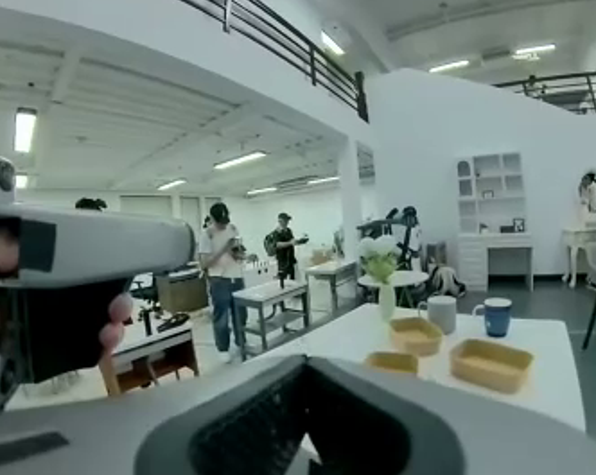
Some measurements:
Which is nearest the camera out of pixel (419, 352) and pixel (440, 117)? Reply in plain English.
Pixel (419, 352) is in front.
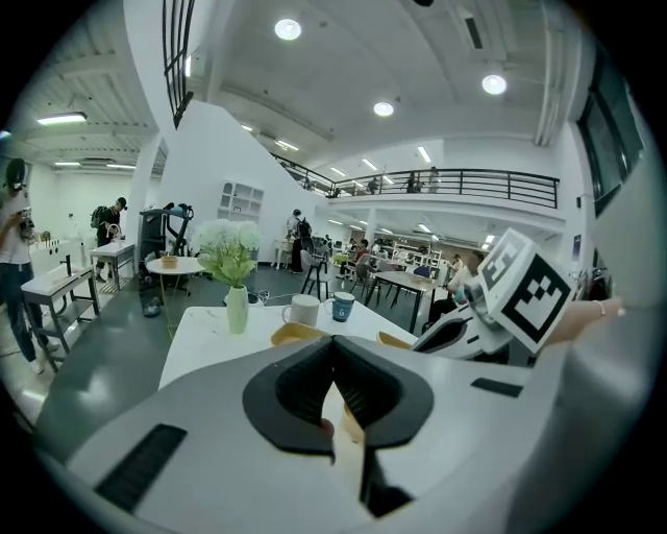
Which is nearest the camera out of pixel (417, 347) and pixel (395, 135)? Reply in plain English.
Pixel (417, 347) is in front.
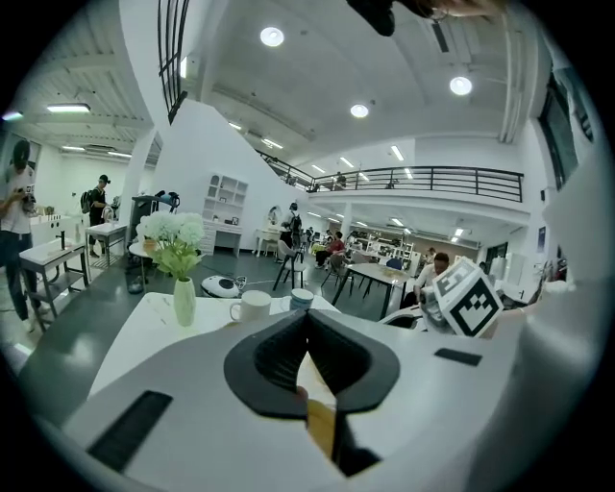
Which is nearest the camera out of pixel (259, 302) and pixel (257, 111)? Reply in plain English.
Pixel (259, 302) is in front.
